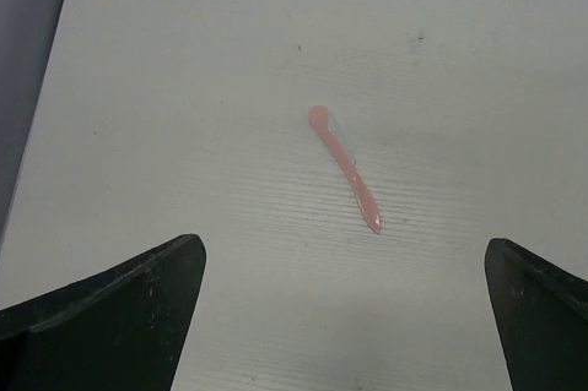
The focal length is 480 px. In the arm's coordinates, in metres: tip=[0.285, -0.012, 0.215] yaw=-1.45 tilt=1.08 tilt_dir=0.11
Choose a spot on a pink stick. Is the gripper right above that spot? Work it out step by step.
Pink stick: at (345, 169)
Spot straight below the gripper: (348, 268)
Gap right in the image ≈ -0.003 m
Gap up in the image ≈ 0.072 m
Image right, in the arm's axes = (cos(yaw), sin(yaw)) = (cos(-1.45), sin(-1.45)) = (0.121, -0.993)
Image up, in the arm's axes = (-sin(yaw), cos(yaw)) = (0.993, 0.121)
Move = gap right · image right + gap up · image up = -0.003 · (0.121, -0.993) + 0.072 · (0.993, 0.121) = (0.071, 0.012) m
Target = tip + move = (0.285, -0.012) + (0.071, 0.012) = (0.356, 0.000) m
Distance to move = √(0.071² + 0.012²) = 0.072 m
Lined up (within 0.02 m)? 0.072 ≥ 0.02, so no
